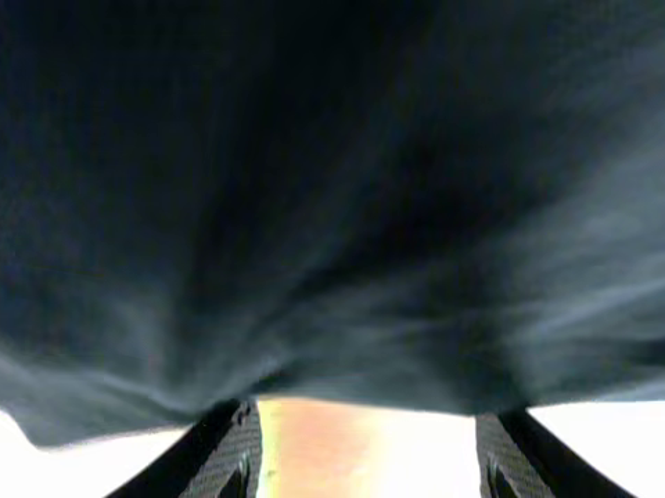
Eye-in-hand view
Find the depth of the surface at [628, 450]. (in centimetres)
About 13.6 cm
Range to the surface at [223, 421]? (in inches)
About 3.0 in
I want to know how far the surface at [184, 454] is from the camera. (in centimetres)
About 6.7 cm
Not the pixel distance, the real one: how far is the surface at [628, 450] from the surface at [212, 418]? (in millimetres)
About 134 mm
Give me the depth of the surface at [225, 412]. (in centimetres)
About 8.1 cm
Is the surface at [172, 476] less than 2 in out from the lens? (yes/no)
No
